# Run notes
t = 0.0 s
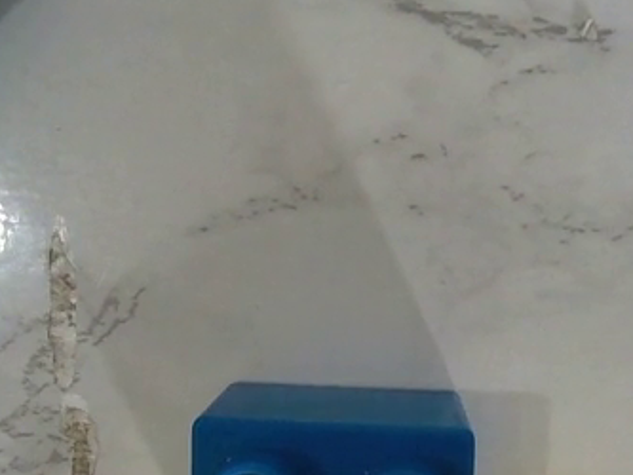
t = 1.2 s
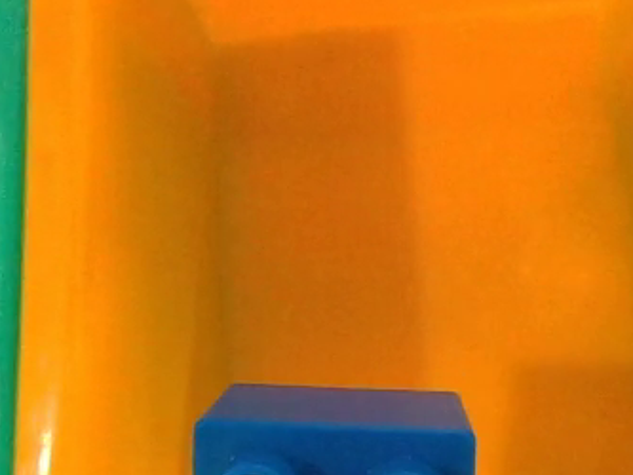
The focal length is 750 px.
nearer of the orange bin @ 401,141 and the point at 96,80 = the point at 96,80
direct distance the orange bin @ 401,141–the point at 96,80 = 87 millimetres
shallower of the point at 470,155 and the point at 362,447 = the point at 362,447
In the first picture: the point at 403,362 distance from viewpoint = 100 millimetres
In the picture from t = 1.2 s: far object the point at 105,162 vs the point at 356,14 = the point at 356,14
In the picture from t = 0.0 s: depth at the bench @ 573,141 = 97 millimetres
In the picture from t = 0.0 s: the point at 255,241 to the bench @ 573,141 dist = 44 millimetres
